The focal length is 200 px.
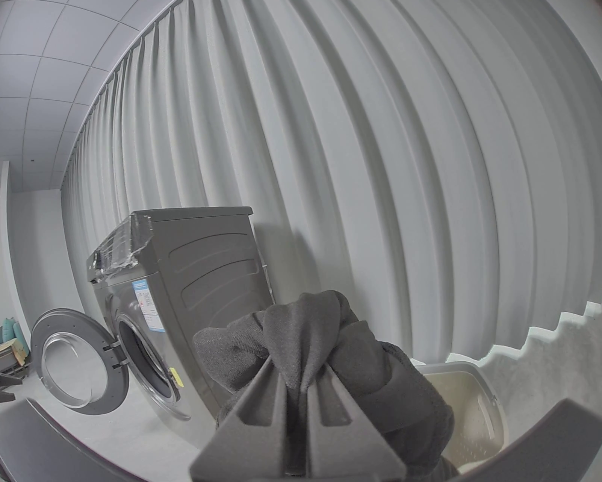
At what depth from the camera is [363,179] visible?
649 millimetres

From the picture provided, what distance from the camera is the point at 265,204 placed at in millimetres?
804

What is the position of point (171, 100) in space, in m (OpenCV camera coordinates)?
(-0.757, -0.841, 0.866)

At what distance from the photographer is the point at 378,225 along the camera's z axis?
652mm

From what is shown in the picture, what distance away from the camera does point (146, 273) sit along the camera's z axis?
29.9 cm

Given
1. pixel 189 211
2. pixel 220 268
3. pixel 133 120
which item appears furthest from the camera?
pixel 133 120

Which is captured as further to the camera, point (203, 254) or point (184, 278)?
point (203, 254)

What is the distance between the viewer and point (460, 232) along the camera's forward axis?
1.911 feet

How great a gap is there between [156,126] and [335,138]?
1122mm

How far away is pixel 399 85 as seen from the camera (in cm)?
55.3

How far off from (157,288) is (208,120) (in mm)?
890

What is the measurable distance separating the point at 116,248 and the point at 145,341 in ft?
0.81

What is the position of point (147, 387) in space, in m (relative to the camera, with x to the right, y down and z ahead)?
(-0.588, 0.560, 0.500)

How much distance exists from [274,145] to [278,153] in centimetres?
4.4

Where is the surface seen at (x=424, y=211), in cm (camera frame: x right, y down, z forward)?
(41.8, -10.3, 59.9)

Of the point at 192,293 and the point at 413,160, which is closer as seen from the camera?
the point at 192,293

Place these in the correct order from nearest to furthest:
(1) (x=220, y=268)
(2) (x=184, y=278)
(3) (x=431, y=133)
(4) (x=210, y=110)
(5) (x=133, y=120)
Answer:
(2) (x=184, y=278) → (1) (x=220, y=268) → (3) (x=431, y=133) → (4) (x=210, y=110) → (5) (x=133, y=120)

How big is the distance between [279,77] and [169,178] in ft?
2.69

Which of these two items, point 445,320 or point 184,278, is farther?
point 445,320

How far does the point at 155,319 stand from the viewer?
1.014 ft

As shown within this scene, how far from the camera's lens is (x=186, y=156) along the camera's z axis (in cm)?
91.3

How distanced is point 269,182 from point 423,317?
2.733 ft

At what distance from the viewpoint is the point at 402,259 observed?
2.249ft
